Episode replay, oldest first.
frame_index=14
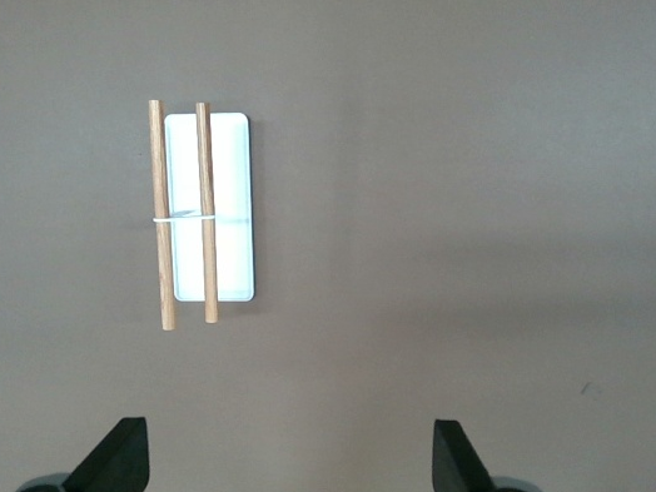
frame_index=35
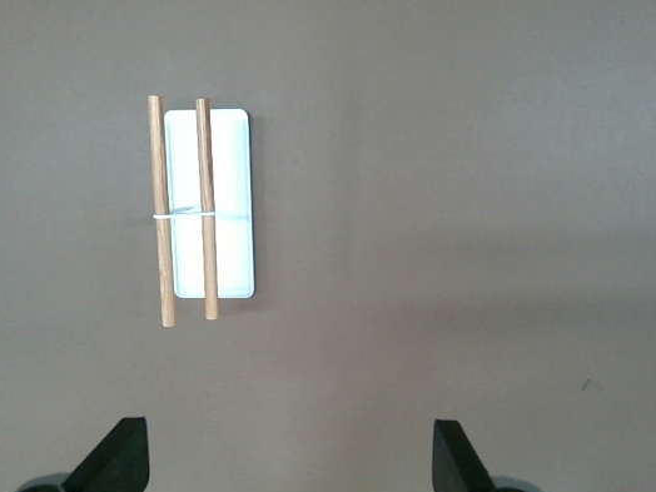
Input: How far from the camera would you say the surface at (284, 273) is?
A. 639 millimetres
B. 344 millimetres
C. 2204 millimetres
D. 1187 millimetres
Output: A.
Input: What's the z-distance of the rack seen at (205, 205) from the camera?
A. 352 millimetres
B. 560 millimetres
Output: B.
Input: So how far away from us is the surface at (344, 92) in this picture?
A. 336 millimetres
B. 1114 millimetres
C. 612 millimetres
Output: C.
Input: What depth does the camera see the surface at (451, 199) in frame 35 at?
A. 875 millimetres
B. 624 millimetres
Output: B.
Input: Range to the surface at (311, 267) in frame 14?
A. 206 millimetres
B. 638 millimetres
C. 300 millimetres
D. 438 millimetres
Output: B.
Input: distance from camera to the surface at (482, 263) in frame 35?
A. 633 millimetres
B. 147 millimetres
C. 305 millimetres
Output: A.
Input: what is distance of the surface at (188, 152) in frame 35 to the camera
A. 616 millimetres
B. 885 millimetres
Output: A.
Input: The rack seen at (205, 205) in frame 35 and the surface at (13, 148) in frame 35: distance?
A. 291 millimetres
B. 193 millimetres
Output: A.
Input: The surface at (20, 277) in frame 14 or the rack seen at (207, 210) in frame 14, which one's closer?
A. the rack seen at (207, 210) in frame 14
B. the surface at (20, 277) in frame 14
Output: A.
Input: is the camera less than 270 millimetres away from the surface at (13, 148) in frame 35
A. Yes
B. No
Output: B.
